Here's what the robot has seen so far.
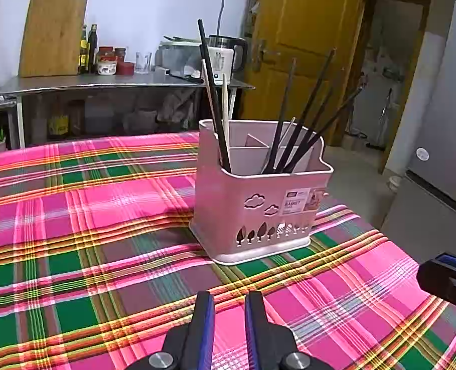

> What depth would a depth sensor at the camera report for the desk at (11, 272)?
26.7 cm.
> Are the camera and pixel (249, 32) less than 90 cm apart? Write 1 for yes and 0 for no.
0
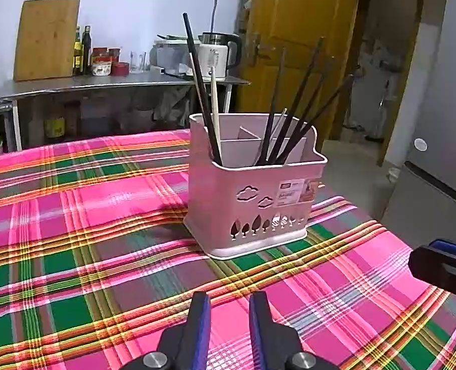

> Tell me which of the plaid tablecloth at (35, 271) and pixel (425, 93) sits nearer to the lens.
The plaid tablecloth at (35, 271).
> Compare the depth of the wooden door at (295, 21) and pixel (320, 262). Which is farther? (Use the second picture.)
The wooden door at (295, 21).
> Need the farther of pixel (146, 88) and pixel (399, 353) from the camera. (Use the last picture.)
Pixel (146, 88).
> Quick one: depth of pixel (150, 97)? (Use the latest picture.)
165.2 cm.
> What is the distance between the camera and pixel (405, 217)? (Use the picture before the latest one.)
113.7 cm.
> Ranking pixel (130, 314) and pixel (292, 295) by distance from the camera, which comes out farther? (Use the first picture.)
Pixel (292, 295).
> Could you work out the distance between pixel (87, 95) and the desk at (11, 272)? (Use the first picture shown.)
140.2 cm.
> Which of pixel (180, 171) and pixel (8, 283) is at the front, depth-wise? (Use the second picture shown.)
Pixel (8, 283).
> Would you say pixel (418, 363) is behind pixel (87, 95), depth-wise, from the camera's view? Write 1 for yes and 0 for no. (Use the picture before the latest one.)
0
